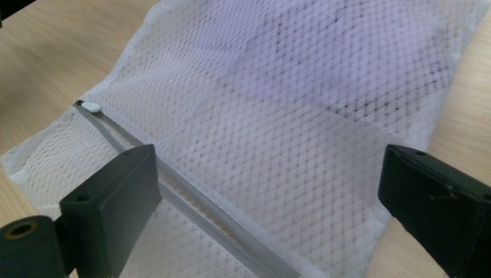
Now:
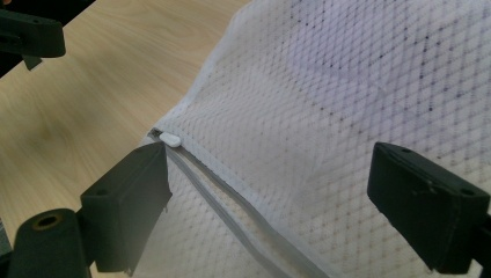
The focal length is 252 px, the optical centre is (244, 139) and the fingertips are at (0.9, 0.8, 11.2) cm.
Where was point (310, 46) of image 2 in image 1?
[209, 32]
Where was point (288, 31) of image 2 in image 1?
[192, 22]
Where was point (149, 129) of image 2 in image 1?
[74, 101]
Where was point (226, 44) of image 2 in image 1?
[143, 32]
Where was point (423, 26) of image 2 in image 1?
[269, 12]
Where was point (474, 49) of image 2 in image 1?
[299, 28]
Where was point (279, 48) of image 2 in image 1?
[185, 34]
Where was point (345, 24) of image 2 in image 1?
[233, 15]
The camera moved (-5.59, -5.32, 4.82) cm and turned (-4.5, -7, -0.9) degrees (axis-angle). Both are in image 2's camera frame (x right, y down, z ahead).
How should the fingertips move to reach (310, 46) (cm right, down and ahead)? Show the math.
Match in image 1: (209, 32)
Lens distortion: small
With the camera's turn undone = (209, 32) rotated by (4.5, 7, 0.9) degrees = (241, 9)
Parallax in x = 241 - 310 = -69 px
Pixels from centre = 241 - 244 = -3 px
Depth = (focal length · move right - pixels from centre · move ahead) / parallax = (252 · (-5.59) - (-3) · 4.82) / (-69) = (-1408.68 - (-14.46)) / (-69) = -1394.22 / (-69) = 20.2 cm
Right of the camera = (x - centre x) · depth / focal length = (310 - 244) · 20.2 / 252 = 5.3 cm
Down from the camera = (y - centre y) · depth / focal length = (46 - 139) · 20.2 / 252 = -7.5 cm
From the fingertips = (right, down, depth) - fingertips = (5.3, -7.5, 20.2) - (0.9, 0.8, 11.2) = (4.4, -8.3, 9.0) cm
Between the fingers? no
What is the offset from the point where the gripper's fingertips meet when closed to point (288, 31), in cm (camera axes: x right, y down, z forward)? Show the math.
Match in image 1: (192, 22)
Lens distortion: small
With the camera's turn undone = (192, 22) rotated by (4.5, 7, 0.9) degrees = (224, -1)
Parallax in x = 224 - 288 = -64 px
Pixels from centre = 224 - 244 = -20 px
Depth = (focal length · move right - pixels from centre · move ahead) / parallax = (252 · (-5.59) - (-20) · 4.82) / (-64) = (-1408.68 - (-96.4)) / (-64) = -1312.28 / (-64) = 20.5 cm
Right of the camera = (x - centre x) · depth / focal length = (288 - 244) · 20.5 / 252 = 3.6 cm
Down from the camera = (y - centre y) · depth / focal length = (31 - 139) · 20.5 / 252 = -8.8 cm
From the fingertips = (right, down, depth) - fingertips = (3.6, -8.8, 20.5) - (0.9, 0.8, 11.2) = (2.7, -9.6, 9.3) cm
Between the fingers? no
